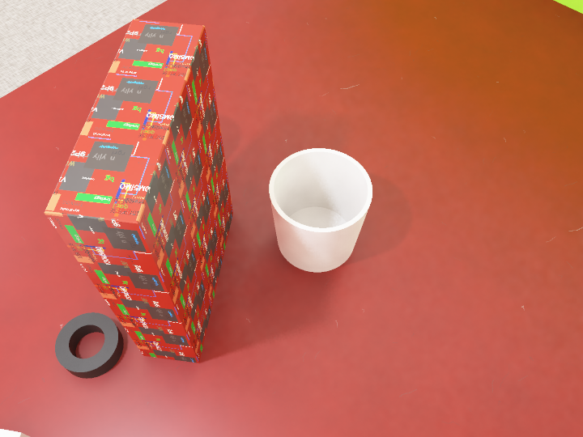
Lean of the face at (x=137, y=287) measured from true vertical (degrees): 0 degrees
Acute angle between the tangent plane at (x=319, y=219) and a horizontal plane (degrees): 0 degrees
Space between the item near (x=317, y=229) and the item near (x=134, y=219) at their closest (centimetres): 4.6 cm
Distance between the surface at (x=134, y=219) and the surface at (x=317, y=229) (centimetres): 20.9 cm
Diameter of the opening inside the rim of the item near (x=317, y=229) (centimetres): 8.7 cm
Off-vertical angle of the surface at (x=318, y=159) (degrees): 4 degrees
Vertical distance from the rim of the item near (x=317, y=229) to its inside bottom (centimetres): 8.7 cm
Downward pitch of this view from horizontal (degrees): 57 degrees
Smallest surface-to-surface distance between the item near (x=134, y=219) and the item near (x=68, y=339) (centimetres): 2.1 cm
